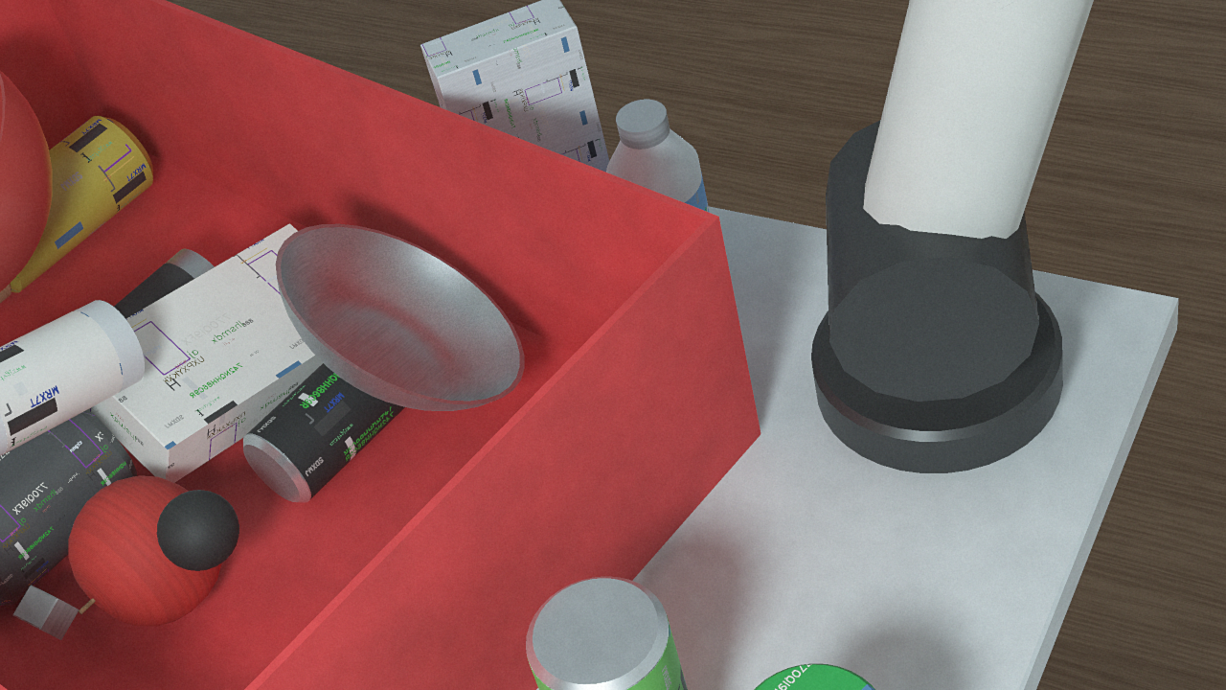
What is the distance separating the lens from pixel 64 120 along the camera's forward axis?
132.6 centimetres

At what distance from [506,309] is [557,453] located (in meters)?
0.263

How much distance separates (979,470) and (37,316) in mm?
644

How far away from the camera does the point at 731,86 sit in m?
2.712

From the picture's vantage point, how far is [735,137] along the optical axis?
2.629m

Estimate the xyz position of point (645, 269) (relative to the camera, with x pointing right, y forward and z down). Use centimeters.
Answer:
(1.8, 100.2, -4.1)

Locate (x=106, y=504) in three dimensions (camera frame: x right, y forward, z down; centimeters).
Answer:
(-27.4, 98.6, 8.6)

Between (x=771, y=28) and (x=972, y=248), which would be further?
(x=771, y=28)

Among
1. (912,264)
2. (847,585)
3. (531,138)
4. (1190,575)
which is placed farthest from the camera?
(1190,575)

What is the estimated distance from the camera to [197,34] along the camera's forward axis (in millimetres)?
1164

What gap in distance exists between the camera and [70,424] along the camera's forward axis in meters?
1.045

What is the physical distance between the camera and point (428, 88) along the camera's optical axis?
2.850 meters

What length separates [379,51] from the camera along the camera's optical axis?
2.945m

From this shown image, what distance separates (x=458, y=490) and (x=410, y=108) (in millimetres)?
298

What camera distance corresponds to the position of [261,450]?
3.422ft

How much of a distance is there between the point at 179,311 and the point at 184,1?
7.227ft

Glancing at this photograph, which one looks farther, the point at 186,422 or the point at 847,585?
the point at 186,422
